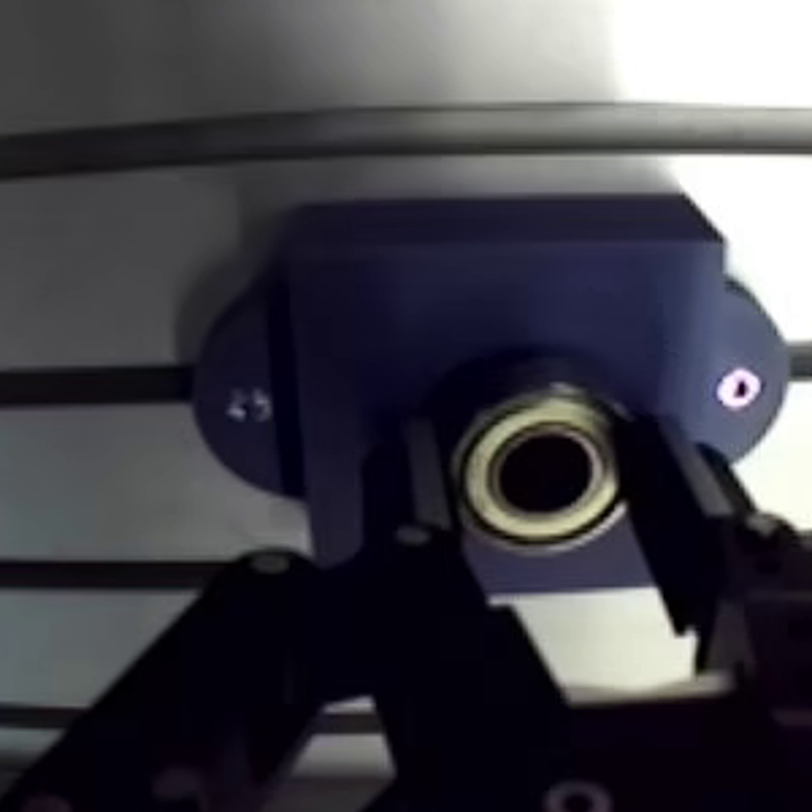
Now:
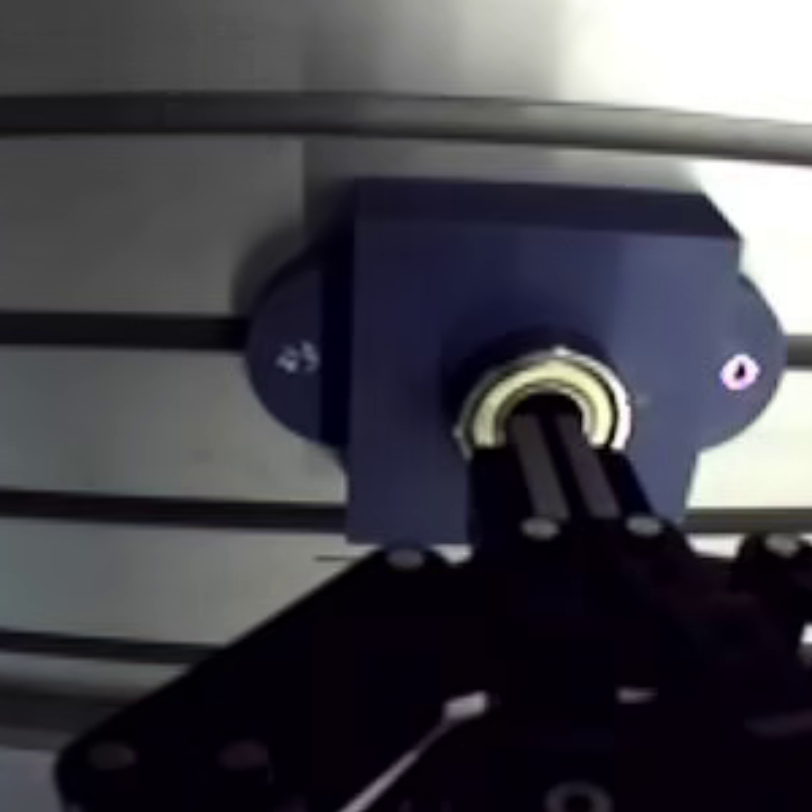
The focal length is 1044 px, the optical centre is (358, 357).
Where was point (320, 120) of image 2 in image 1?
[259, 145]
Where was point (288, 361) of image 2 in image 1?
[238, 409]
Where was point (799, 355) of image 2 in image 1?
[807, 365]
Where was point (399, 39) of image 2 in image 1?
[341, 49]
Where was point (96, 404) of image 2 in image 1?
[57, 466]
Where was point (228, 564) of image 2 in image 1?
hidden
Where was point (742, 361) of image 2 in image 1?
[742, 376]
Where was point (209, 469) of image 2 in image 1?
[183, 529]
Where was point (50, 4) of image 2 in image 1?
out of view
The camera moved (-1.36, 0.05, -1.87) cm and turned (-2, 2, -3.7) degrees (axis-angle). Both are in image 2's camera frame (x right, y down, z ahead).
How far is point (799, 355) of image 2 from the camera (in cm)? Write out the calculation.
In image 1: (807, 365)
Lens distortion: too large to triangulate
Depth by eye: about 23.3 cm
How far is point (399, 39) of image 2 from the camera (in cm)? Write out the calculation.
In image 1: (341, 49)
Lens distortion: too large to triangulate
Depth by eye: about 19.6 cm
